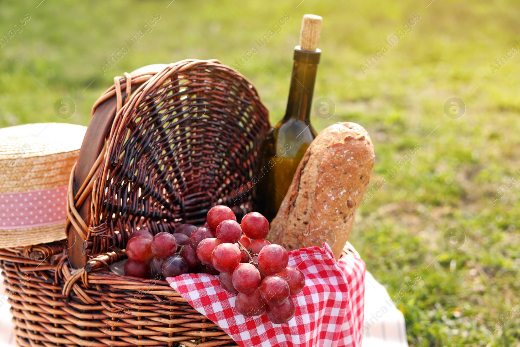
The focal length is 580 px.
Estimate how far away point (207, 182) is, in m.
0.719
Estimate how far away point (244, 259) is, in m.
0.543
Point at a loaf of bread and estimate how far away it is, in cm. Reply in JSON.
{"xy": [325, 190], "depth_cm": 62.0}
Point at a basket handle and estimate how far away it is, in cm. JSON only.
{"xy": [97, 157], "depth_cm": 56.4}
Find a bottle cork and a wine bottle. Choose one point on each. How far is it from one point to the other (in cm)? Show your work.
Bottle cork: pixel (310, 32), depth ≈ 67.7 cm
Wine bottle: pixel (291, 125), depth ≈ 72.4 cm
Difference in the image plane ≈ 10.6 cm
Depth difference = 72.4 - 67.7 = 4.7 cm
Distance = √(difference in the image plane² + depth difference²) = √(10.6² + 4.7²) = 11.6 cm
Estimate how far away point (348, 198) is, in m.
0.622
